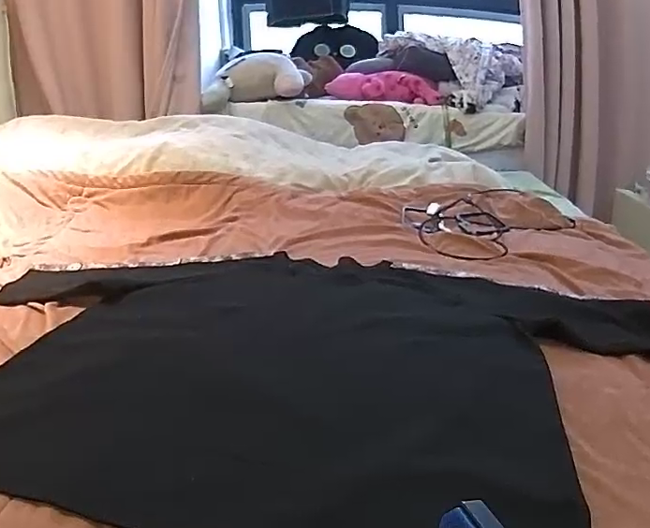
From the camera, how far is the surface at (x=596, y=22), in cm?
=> About 184.0 centimetres from the camera.
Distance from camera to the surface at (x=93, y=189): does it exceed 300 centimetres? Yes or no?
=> no
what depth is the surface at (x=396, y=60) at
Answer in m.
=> 2.214 metres.
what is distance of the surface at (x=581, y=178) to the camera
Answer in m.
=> 1.989 metres, roughly.
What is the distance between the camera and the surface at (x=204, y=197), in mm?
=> The surface at (x=204, y=197) sits about 1334 millimetres away.
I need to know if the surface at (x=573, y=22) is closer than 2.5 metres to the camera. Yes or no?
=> yes
